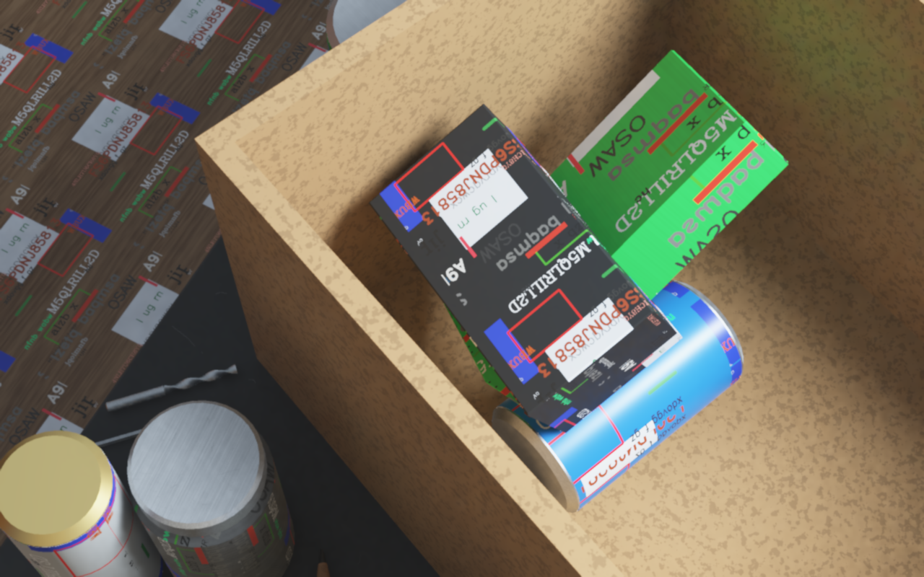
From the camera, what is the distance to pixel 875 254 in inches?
31.59

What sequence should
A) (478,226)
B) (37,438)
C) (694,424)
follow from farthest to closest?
(694,424) > (478,226) > (37,438)

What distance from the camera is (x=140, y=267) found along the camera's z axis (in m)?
1.792

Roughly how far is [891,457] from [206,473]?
0.365 meters

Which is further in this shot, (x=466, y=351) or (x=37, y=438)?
(x=466, y=351)

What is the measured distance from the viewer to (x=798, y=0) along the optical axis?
724 millimetres

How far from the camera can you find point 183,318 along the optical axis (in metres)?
0.825

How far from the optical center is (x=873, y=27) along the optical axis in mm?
690

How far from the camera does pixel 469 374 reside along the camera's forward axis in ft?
2.646

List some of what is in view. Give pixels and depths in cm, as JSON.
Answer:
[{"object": "can", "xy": [632, 406], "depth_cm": 73.2}]

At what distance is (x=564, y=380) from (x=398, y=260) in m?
0.184

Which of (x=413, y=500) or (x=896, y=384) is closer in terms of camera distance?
(x=413, y=500)

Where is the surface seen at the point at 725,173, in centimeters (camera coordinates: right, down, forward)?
(12.1, -5.3, 68.2)

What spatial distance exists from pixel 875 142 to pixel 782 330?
5.02 inches

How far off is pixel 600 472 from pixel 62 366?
44.70 inches

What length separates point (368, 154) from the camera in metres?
0.704

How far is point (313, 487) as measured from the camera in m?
0.780

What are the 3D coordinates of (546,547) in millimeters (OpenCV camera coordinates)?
(31, 96, 549)
